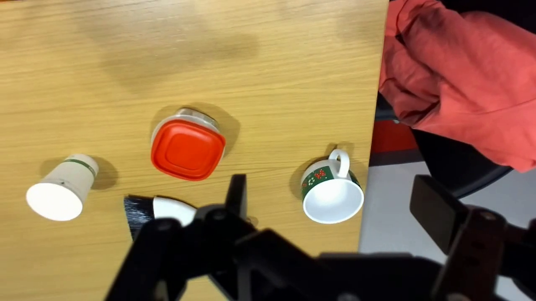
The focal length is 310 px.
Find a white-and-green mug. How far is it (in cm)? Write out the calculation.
Location: (333, 200)
Edge pixels: (317, 161), (341, 221)
Size in the image = sqrt((341 - 317)^2 + (221 - 161)^2) = 65 px
Physical size: about 14.1 cm
Depth = focal length * physical size / size in the image = 310 * 14.1 / 65 = 67.2 cm
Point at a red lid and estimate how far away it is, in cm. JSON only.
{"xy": [188, 149], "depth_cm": 54.5}
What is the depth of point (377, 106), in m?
0.87
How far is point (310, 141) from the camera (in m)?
0.64
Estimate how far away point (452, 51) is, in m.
0.64
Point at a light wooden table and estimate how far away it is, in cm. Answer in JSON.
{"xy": [272, 84], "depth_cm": 56.1}
